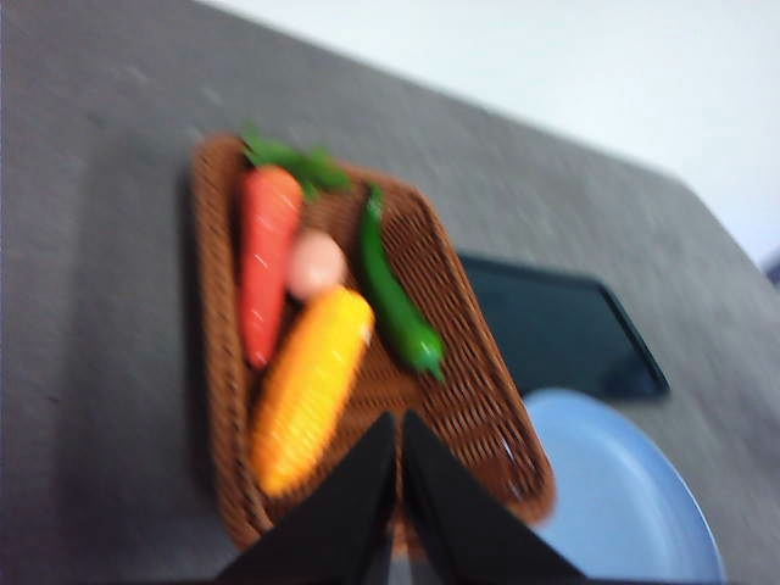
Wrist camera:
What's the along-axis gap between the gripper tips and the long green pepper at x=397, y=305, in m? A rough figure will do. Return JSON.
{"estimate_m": 0.27}
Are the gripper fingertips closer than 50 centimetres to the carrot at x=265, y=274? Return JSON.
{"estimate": true}
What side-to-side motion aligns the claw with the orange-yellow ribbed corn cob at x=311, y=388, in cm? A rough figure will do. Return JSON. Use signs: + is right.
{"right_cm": -5}
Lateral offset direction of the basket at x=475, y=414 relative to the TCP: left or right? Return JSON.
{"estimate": "right"}
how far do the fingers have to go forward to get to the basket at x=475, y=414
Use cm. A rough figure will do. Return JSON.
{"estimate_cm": 21}
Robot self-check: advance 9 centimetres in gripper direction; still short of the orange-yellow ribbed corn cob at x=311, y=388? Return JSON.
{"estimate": true}
